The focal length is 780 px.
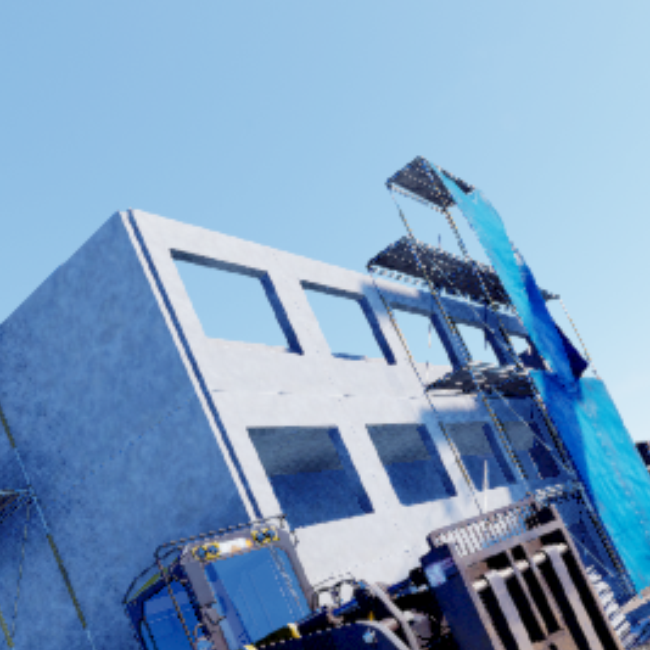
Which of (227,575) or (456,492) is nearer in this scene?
(227,575)

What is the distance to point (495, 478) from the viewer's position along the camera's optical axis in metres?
31.8

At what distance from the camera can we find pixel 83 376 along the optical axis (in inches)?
683

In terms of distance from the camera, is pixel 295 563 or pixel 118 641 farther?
pixel 118 641

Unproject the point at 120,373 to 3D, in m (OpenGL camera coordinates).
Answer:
(-3.87, -1.14, -16.71)

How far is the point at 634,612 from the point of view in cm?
1843

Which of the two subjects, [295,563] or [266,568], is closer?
[295,563]

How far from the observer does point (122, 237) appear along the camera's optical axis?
55.4 ft

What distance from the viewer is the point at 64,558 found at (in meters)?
17.4

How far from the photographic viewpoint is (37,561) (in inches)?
706

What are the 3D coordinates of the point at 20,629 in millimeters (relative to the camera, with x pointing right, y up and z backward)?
(-6683, -6916, -18185)

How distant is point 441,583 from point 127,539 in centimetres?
1108

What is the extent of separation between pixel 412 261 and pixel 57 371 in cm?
1072

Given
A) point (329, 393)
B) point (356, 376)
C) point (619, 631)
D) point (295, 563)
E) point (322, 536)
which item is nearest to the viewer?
point (295, 563)

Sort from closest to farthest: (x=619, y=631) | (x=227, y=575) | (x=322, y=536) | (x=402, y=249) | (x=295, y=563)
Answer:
1. (x=295, y=563)
2. (x=227, y=575)
3. (x=619, y=631)
4. (x=322, y=536)
5. (x=402, y=249)

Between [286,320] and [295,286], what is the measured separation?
133cm

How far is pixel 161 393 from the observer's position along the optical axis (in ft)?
52.5

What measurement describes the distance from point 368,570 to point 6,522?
832 cm

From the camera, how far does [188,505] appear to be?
15.4 metres

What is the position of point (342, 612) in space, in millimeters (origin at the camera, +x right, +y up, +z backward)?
(160, -3133, -8218)

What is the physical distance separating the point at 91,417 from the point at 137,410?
1333 mm

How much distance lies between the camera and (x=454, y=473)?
68.0ft

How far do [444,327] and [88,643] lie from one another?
14.1 m
